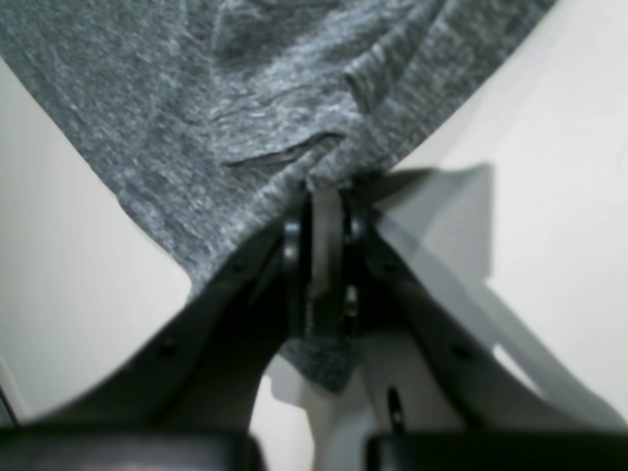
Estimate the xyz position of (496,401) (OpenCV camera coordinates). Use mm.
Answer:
(28, 26, 54)

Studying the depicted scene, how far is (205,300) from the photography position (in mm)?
76

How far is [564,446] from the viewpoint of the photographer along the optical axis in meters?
0.039

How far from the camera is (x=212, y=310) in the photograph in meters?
0.073

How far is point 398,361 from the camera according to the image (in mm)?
75

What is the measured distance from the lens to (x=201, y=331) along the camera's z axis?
2.67 inches

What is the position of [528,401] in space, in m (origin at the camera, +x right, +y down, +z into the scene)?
(0.034, 0.026, 0.054)

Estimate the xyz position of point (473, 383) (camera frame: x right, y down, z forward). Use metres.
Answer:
(0.026, 0.024, 0.057)

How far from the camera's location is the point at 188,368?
0.060m

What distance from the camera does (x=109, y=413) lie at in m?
0.051

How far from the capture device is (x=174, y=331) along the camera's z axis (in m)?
0.068

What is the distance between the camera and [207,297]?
0.077 metres
